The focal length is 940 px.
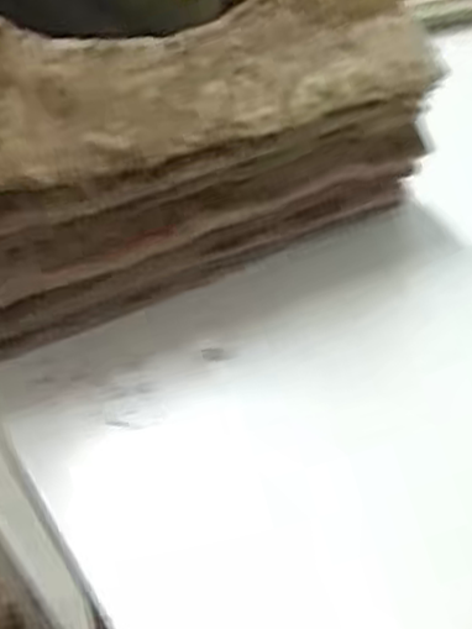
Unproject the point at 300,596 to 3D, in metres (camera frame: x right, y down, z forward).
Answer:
(0.045, 0.196, 0.634)

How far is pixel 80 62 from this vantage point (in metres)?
0.578

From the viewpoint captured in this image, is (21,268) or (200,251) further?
(200,251)

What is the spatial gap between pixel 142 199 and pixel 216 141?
6.0cm

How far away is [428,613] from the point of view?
635 millimetres

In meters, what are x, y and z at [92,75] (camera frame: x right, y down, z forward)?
(-0.085, -0.141, 0.579)

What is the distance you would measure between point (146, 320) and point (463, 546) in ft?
0.864

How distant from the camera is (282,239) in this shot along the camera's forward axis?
2.106 ft

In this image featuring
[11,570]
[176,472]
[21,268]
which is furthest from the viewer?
[11,570]

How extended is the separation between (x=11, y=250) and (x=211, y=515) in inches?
8.47

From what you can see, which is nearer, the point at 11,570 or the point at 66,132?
the point at 66,132

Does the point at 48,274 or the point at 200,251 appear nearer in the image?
the point at 48,274

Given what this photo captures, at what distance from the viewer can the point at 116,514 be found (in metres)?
0.572

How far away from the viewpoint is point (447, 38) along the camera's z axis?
0.983 metres

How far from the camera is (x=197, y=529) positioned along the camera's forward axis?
0.603 m

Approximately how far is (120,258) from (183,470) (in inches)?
5.32

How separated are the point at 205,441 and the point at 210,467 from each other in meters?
0.020

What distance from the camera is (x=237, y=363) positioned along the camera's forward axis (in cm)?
56.3

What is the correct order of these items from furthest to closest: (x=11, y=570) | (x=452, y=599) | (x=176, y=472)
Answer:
1. (x=11, y=570)
2. (x=452, y=599)
3. (x=176, y=472)

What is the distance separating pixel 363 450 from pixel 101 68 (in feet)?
0.939

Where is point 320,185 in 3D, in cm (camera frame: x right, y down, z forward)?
(5.5, -8.2, 61.4)

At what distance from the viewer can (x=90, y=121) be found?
0.555 meters

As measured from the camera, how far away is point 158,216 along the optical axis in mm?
555
